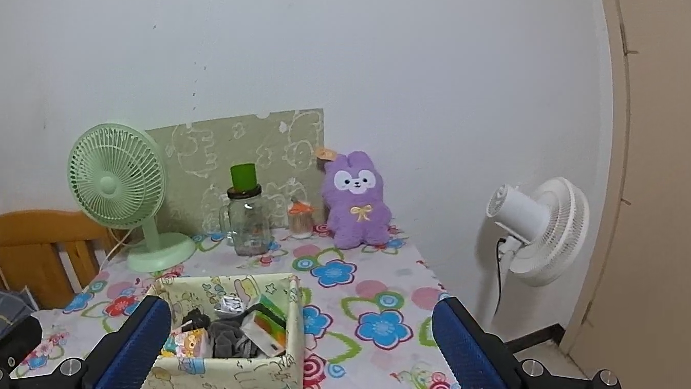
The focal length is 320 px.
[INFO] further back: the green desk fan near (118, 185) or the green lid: The green lid
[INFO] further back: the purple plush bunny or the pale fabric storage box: The purple plush bunny
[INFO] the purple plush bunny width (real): 13 centimetres
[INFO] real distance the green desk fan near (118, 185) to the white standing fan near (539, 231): 93 centimetres
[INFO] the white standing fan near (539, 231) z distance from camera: 61 centimetres
